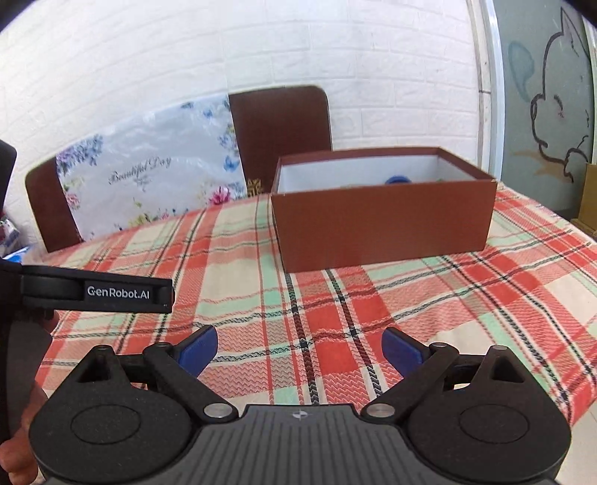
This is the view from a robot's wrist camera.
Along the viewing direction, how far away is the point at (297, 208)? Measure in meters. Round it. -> about 0.29 meters
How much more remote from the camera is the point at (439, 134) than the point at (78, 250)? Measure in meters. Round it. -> about 0.12 meters
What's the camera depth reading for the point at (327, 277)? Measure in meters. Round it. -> about 0.33 meters
